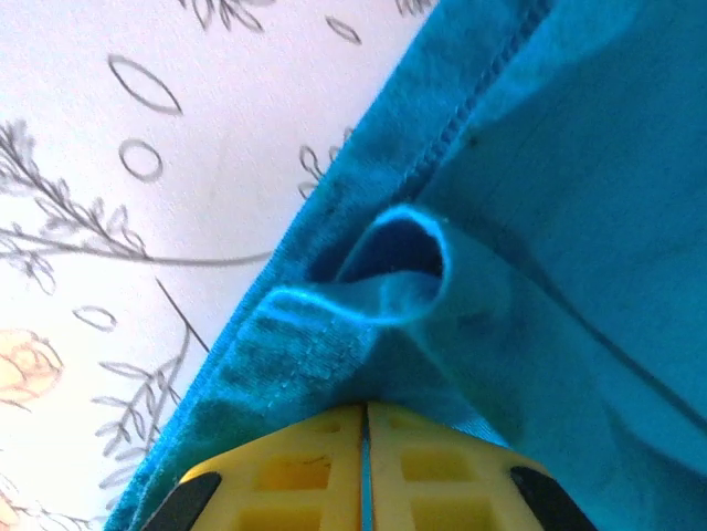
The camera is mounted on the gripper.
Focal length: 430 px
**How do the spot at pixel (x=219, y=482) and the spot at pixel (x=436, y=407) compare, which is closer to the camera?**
spot at pixel (x=219, y=482)

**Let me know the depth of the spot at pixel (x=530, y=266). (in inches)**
3.3

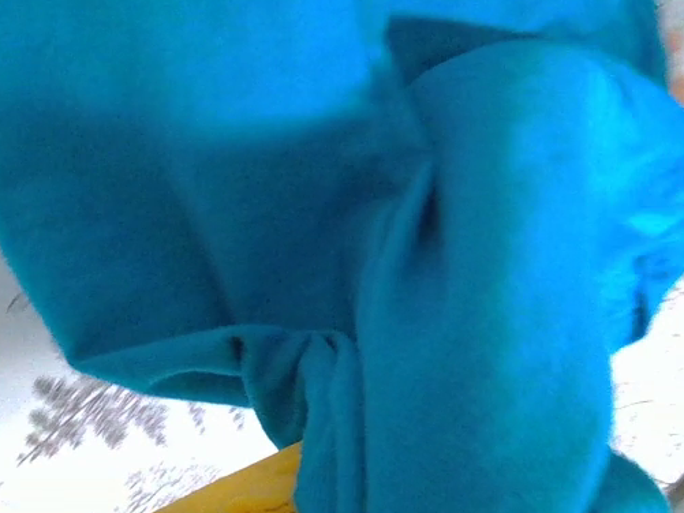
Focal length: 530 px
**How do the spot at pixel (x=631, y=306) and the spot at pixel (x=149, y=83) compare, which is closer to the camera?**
spot at pixel (x=149, y=83)

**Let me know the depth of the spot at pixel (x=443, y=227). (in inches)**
6.7

